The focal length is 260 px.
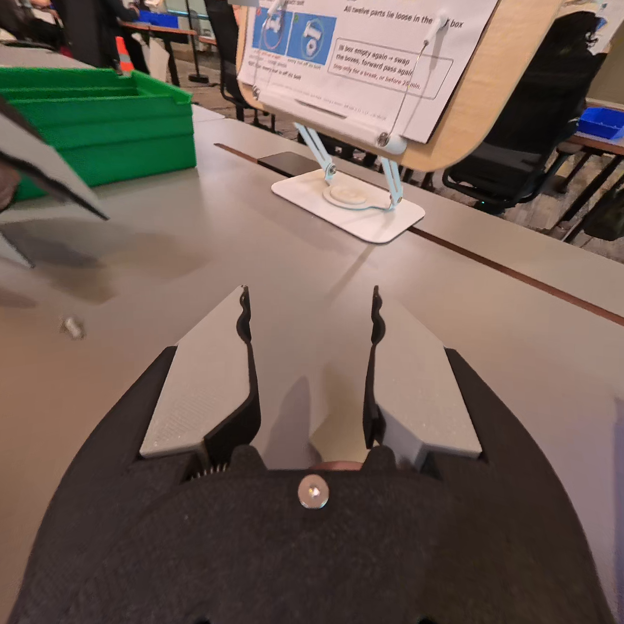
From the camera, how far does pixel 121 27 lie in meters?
2.987

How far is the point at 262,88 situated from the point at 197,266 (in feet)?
0.805

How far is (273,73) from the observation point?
31.9 centimetres

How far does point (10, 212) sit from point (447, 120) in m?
0.496

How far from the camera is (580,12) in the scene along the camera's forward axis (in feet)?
3.443

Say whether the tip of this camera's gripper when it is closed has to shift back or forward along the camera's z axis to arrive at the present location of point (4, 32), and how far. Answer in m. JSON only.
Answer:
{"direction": "forward", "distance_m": 3.493}

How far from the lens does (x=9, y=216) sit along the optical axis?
31.3 cm

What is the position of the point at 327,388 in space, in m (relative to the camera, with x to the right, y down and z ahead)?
(0.012, 0.060, 0.207)

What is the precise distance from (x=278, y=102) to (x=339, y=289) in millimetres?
231

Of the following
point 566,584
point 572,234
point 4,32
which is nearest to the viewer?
point 566,584

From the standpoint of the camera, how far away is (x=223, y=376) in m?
0.079

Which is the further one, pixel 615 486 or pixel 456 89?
pixel 456 89

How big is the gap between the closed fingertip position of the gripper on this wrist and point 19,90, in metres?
0.606

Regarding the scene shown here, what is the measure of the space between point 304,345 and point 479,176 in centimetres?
189.9

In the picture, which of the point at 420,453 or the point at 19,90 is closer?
the point at 420,453

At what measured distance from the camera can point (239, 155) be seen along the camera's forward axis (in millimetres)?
532

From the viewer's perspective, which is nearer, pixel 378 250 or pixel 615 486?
pixel 615 486

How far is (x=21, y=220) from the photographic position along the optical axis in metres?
0.311

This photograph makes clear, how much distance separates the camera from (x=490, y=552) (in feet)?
0.139

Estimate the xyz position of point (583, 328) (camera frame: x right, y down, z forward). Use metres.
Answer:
(0.298, 0.018, 0.287)

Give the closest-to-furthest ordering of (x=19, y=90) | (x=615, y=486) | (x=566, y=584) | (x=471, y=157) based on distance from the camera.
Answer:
1. (x=566, y=584)
2. (x=615, y=486)
3. (x=19, y=90)
4. (x=471, y=157)

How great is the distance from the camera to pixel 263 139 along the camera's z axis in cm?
61.8

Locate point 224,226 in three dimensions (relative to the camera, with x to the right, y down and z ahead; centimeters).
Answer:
(-11.7, -11.5, 35.0)

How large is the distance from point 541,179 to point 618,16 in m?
0.932

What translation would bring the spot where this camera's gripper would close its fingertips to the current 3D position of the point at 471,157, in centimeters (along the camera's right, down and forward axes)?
(94.1, -89.4, 138.9)

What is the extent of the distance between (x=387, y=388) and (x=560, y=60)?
183.0 cm

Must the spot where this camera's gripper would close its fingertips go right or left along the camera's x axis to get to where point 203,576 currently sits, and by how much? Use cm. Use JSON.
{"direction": "left", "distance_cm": 1.6}
